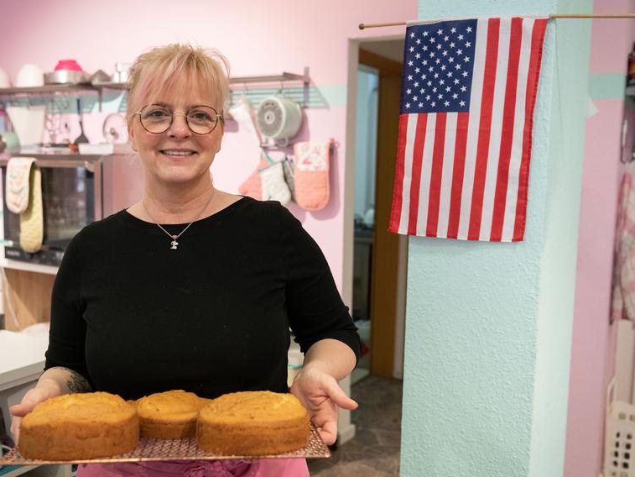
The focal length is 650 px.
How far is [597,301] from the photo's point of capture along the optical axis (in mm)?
3007

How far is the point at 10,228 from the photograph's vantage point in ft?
12.6

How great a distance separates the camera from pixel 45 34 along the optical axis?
14.8ft

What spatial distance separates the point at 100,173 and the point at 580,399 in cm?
268

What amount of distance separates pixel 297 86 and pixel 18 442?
271 centimetres

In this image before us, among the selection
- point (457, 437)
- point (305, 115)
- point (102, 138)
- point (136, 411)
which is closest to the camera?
point (136, 411)

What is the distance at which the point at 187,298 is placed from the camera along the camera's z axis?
48.7 inches

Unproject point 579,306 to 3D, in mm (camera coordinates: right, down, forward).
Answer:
(1221, 315, 3048)

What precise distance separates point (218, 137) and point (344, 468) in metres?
2.53

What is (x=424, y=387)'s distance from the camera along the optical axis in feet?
6.56

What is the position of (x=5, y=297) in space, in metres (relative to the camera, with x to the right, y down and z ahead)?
(-1.89, 0.36, 3.88)

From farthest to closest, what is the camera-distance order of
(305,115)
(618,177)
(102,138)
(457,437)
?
(102,138) → (305,115) → (618,177) → (457,437)

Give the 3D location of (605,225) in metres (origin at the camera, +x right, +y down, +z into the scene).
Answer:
(1.30, -0.06, 2.95)

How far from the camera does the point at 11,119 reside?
4591 millimetres

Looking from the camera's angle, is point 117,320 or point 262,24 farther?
point 262,24

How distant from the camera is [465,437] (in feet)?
6.35

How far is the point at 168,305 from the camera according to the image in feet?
4.04

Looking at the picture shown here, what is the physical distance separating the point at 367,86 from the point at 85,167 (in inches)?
118

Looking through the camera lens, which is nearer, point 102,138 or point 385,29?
point 385,29

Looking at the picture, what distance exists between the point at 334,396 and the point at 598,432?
93.2 inches

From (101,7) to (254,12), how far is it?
1.27 meters

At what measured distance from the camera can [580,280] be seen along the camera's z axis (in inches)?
119

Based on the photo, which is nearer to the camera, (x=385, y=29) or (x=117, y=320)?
(x=117, y=320)
